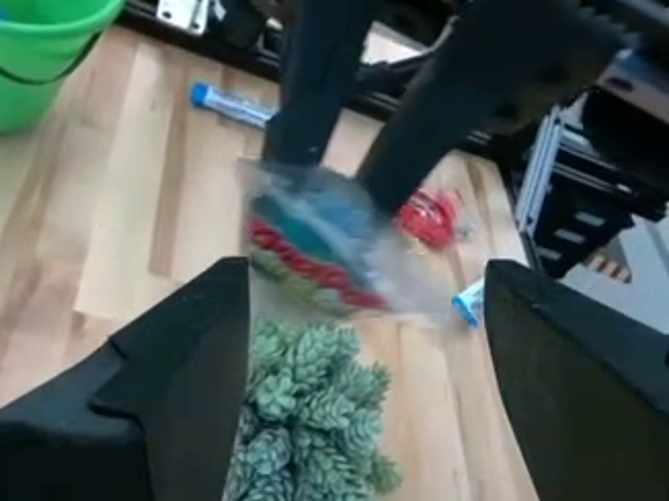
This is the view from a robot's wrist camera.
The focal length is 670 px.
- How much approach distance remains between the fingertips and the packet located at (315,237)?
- About 18 millimeters, forward only.
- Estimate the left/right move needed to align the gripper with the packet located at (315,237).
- Estimate: 9 millimeters left.
